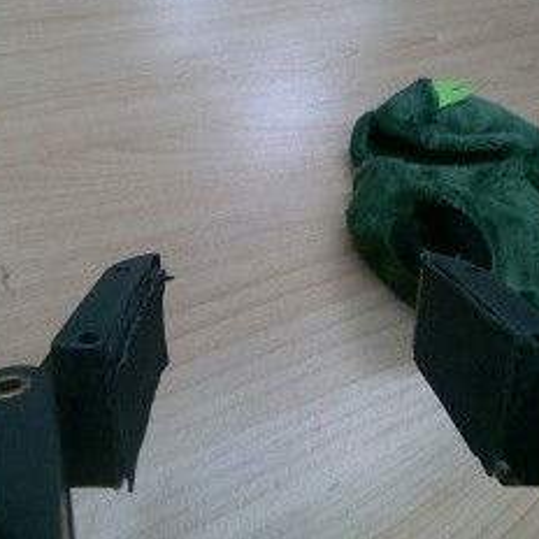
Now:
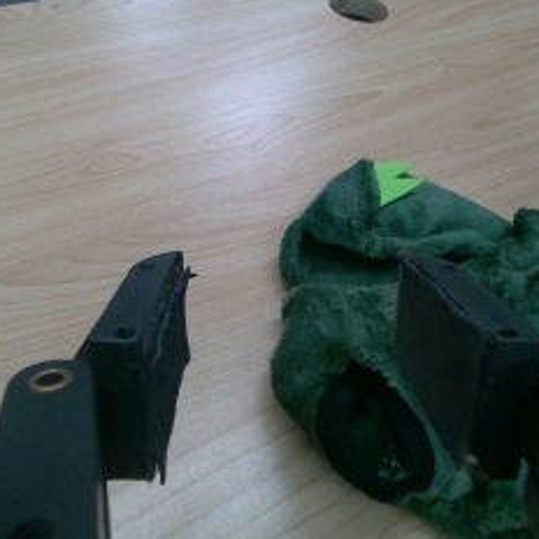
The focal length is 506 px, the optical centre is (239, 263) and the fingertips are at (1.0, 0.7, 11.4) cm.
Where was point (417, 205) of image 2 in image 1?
[470, 110]
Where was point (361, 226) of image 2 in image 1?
[422, 122]
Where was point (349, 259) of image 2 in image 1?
[410, 151]
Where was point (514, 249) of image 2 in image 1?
out of view
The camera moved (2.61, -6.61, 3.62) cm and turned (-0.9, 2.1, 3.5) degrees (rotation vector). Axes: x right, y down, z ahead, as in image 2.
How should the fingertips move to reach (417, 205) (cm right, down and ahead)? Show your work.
In image 1: (470, 110)
Lens distortion: small
With the camera's turn undone = (470, 110) rotated by (0.9, -2.1, -3.5) degrees = (439, 91)
Disparity in y = 91 - 205 = -114 px
Pixels from centre = 91 - 263 = -172 px
Depth = (focal length * move down - pixels from centre * move ahead) / disparity = (506 * (-6.61) - (-172) * 3.62) / (-114) = (-3344.66 - (-622.64)) / (-114) = -2722.02 / (-114) = 23.9 cm
Right of the camera = (x - centre x) * depth / focal length = (417 - 239) * 23.9 / 506 = 8.4 cm
Down from the camera = (y - centre y) * depth / focal length = (205 - 263) * 23.9 / 506 = -2.7 cm
From the fingertips = (right, down, depth) - fingertips = (8.4, -2.7, 23.9) - (1.0, 0.7, 11.4) = (7.4, -3.4, 12.5) cm
If I closed now, would that point be between the fingertips? no
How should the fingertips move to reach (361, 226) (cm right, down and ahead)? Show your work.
In image 1: (422, 122)
Lens distortion: small
With the camera's turn undone = (422, 122) rotated by (0.9, -2.1, -3.5) degrees = (393, 105)
Disparity in y = 105 - 226 = -121 px
Pixels from centre = 105 - 263 = -158 px
Depth = (focal length * move down - pixels from centre * move ahead) / disparity = (506 * (-6.61) - (-158) * 3.62) / (-121) = (-3344.66 - (-571.96)) / (-121) = -2772.7 / (-121) = 22.9 cm
Right of the camera = (x - centre x) * depth / focal length = (361 - 239) * 22.9 / 506 = 5.5 cm
Down from the camera = (y - centre y) * depth / focal length = (226 - 263) * 22.9 / 506 = -1.7 cm
From the fingertips = (right, down, depth) - fingertips = (5.5, -1.7, 22.9) - (1.0, 0.7, 11.4) = (4.5, -2.4, 11.5) cm
If I closed now, would that point be between the fingertips? no
